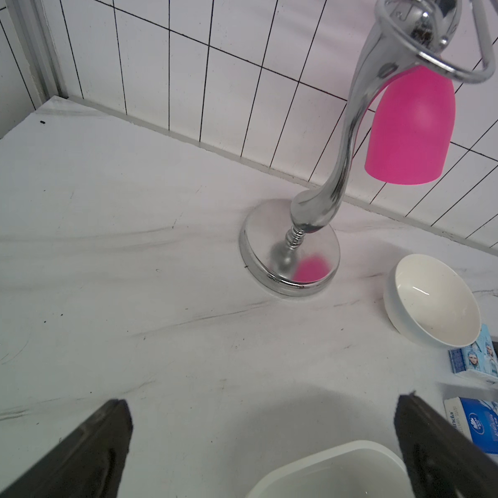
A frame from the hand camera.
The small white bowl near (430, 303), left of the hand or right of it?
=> right
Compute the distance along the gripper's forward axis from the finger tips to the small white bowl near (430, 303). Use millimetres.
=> 255
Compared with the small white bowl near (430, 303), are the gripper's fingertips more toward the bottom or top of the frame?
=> bottom
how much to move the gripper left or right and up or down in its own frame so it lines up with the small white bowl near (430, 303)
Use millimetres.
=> 249 right, then 151 down
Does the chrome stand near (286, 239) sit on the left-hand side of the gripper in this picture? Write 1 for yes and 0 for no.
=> 0
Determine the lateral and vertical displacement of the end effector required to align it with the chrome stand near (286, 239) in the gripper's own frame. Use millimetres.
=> 47 right, then 72 down
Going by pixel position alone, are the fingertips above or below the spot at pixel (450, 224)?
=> below
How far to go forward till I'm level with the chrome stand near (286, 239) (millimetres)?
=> 283
